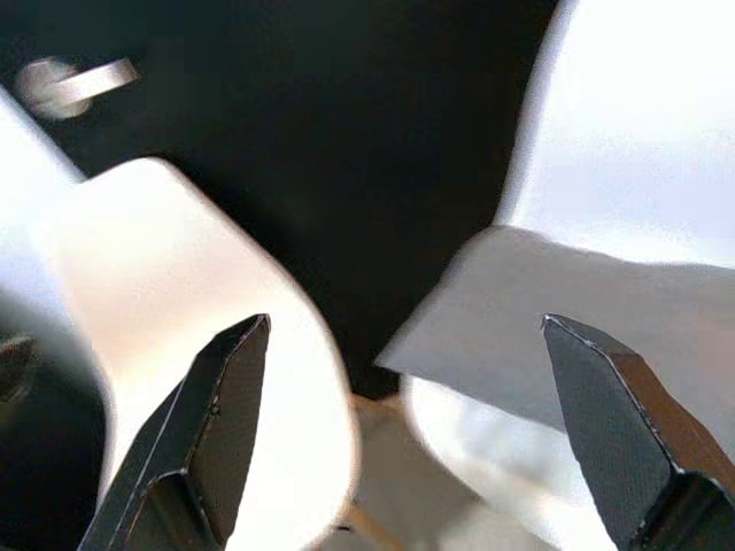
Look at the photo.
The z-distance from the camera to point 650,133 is 46.9 cm.
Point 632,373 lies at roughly 8.6 cm from the camera.
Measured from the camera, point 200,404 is 7.8 cm away.
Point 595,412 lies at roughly 9.0 cm from the camera.
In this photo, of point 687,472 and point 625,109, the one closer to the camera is point 687,472.
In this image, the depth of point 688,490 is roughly 6.8 cm.
